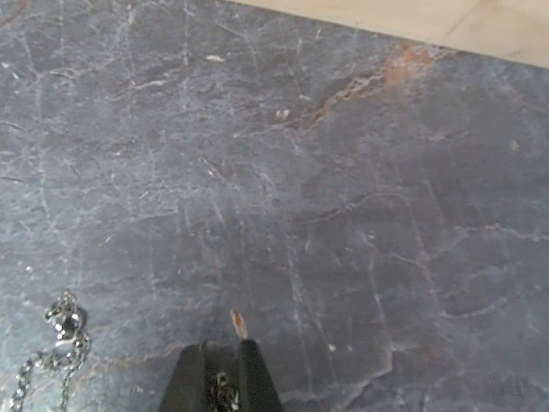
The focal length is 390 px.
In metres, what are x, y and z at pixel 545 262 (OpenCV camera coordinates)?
(0.072, 0.013, 0.119)

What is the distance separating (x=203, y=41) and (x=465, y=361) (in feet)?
0.354

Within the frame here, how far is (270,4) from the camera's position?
10.8cm

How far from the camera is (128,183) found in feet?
0.340

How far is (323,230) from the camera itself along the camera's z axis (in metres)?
0.111

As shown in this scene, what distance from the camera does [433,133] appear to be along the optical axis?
11.6cm

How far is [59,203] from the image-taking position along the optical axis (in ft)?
0.331

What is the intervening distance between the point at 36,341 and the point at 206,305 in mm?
46

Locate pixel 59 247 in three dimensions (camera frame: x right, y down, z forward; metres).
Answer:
(-0.059, 0.010, 0.101)

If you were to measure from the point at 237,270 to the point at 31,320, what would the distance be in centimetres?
5.7

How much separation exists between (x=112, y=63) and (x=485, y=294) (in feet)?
0.391

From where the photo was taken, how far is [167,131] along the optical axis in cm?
10.5

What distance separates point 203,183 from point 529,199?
0.090 metres

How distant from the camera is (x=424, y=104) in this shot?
0.115m

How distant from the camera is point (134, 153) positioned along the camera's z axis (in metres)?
0.104

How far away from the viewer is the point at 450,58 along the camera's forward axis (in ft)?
0.383

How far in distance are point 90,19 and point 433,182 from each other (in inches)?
4.24

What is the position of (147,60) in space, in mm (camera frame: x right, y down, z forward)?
(-37, -40, 105)
